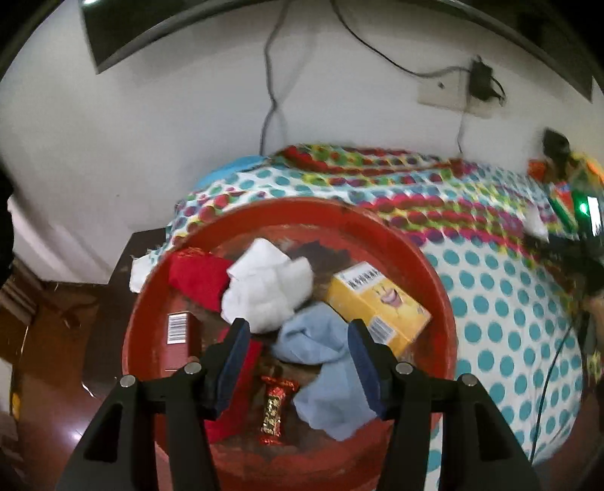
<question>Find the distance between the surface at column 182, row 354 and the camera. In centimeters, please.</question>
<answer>From where the picture was taken, the surface at column 182, row 354 is about 18.5 centimetres away.</answer>
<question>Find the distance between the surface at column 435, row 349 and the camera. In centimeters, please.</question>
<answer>From where the picture was taken, the surface at column 435, row 349 is about 16.9 centimetres away.</answer>
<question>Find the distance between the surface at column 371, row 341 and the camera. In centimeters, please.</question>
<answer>From where the picture was taken, the surface at column 371, row 341 is about 9.4 centimetres away.</answer>
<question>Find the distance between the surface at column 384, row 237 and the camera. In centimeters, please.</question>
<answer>From where the picture was taken, the surface at column 384, row 237 is about 24.0 centimetres away.</answer>
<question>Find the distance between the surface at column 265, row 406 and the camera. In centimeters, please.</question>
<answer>From where the picture was taken, the surface at column 265, row 406 is about 16.2 centimetres away.</answer>
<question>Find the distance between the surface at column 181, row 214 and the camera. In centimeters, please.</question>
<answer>From where the picture was taken, the surface at column 181, row 214 is about 33.7 centimetres away.</answer>
